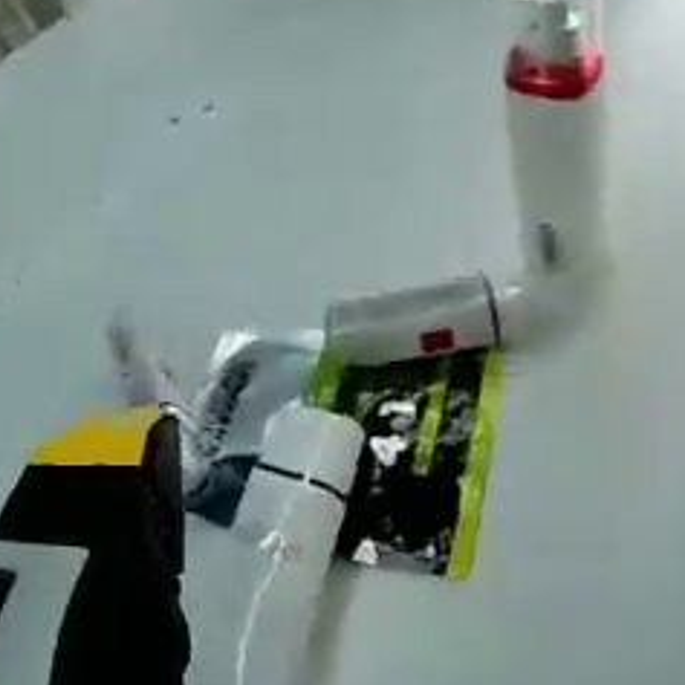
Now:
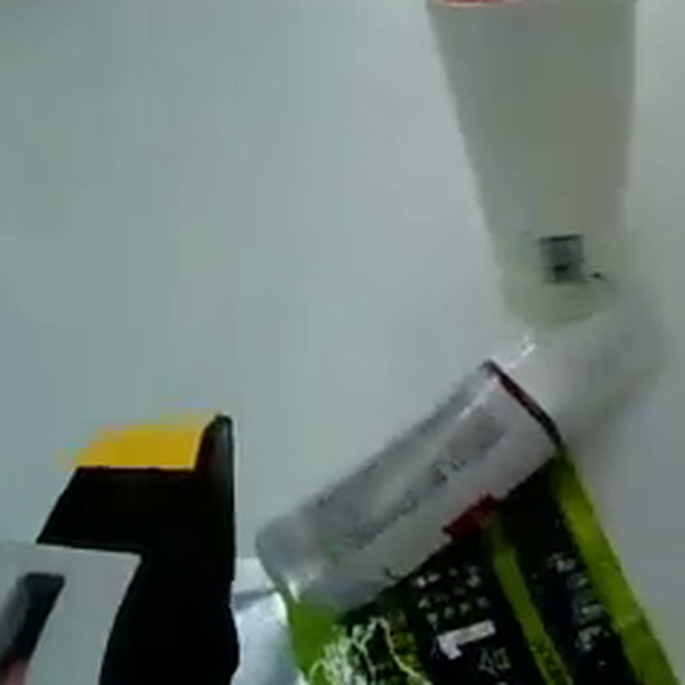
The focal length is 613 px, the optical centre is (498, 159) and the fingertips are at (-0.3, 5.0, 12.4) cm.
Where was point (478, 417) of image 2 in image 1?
[465, 301]
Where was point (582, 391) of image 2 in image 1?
[525, 317]
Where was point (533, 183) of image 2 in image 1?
[543, 196]
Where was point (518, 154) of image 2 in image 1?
[537, 178]
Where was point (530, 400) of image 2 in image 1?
[492, 299]
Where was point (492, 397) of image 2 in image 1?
[478, 294]
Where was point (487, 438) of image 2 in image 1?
[462, 304]
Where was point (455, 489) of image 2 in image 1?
[435, 316]
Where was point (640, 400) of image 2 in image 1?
[557, 342]
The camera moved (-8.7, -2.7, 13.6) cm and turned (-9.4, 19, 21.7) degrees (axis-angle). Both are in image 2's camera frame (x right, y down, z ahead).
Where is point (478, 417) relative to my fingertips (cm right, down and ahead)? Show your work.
Match in image 1: (465, 301)
Lens distortion: large, but it has little effect on this depth
Without the rotation = (465, 301) rotated by (9.4, -19, -21.7) degrees = (298, 246)
Shift in x = 298 - 478 = -180 px
Pixels from centre = 298 - 498 = -200 px
Depth = (focal length * move right - pixels from centre * move ahead) / shift = (613 * (-8.7) - (-200) * 13.6) / (-180) = (-5333.1 - (-2720)) / (-180) = -2613.1 / (-180) = 14.5 cm
Right of the camera ~ -0.5 cm
Down from the camera ~ 6.5 cm
Offset = (right, down, depth) - fingertips = (-0.5, 6.5, 14.5) - (-0.3, 5.0, 12.4) = (-0.2, 1.5, 2.1) cm
Between the fingers? no
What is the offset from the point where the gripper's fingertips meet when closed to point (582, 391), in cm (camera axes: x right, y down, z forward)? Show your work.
Match in image 1: (525, 317)
Lens distortion: large, but it has little effect on this depth
Without the rotation = (525, 317) rotated by (9.4, -19, -21.7) degrees = (362, 235)
Shift in x = 362 - 582 = -220 px
Pixels from centre = 362 - 498 = -136 px
Depth = (focal length * move right - pixels from centre * move ahead) / shift = (613 * (-8.7) - (-136) * 13.6) / (-220) = (-5333.1 - (-1849.6)) / (-220) = -3483.5 / (-220) = 15.8 cm
Right of the camera ~ 2.3 cm
Down from the camera ~ 6.4 cm
Offset = (right, down, depth) - fingertips = (2.3, 6.4, 15.8) - (-0.3, 5.0, 12.4) = (2.6, 1.4, 3.4) cm
Between the fingers? no
